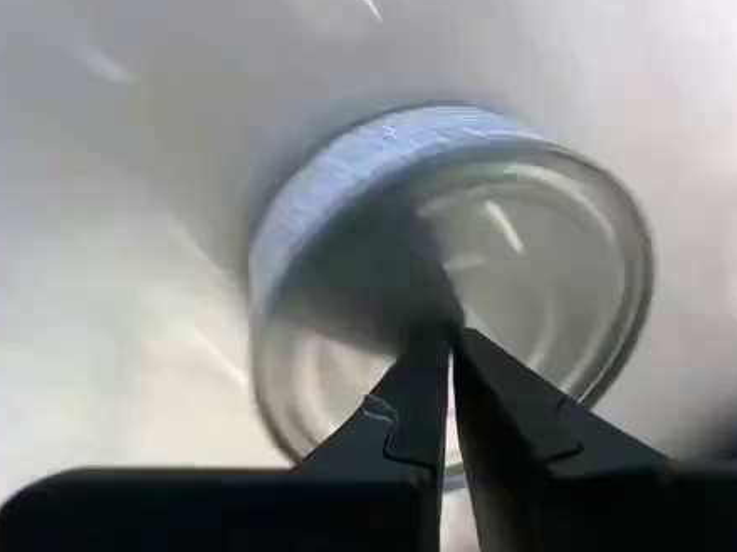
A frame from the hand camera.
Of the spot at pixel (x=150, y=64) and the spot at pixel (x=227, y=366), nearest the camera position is the spot at pixel (x=150, y=64).
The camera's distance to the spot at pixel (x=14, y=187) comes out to 10.5 cm.
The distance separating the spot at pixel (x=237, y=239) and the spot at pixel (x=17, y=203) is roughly 4.1 cm.
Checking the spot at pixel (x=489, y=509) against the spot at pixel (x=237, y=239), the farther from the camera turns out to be the spot at pixel (x=237, y=239).
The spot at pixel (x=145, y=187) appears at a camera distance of 11.1 cm.
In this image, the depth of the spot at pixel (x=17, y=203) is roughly 10.6 cm.
